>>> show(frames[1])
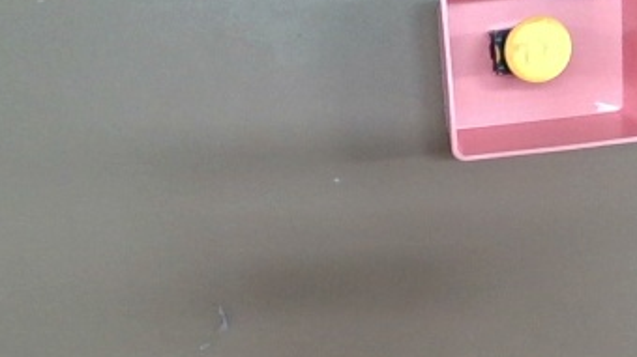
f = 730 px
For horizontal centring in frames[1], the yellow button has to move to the left.
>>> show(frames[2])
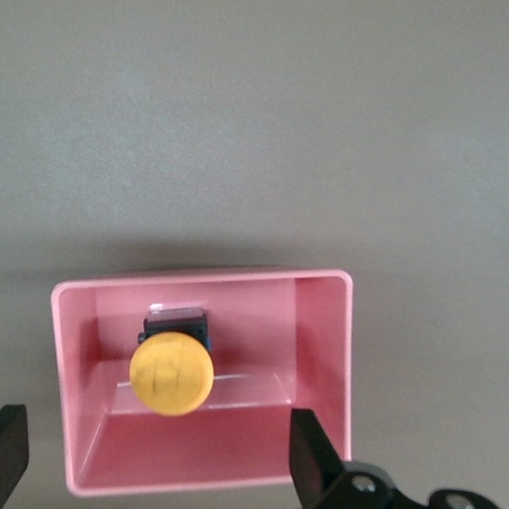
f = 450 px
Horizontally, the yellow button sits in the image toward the left.
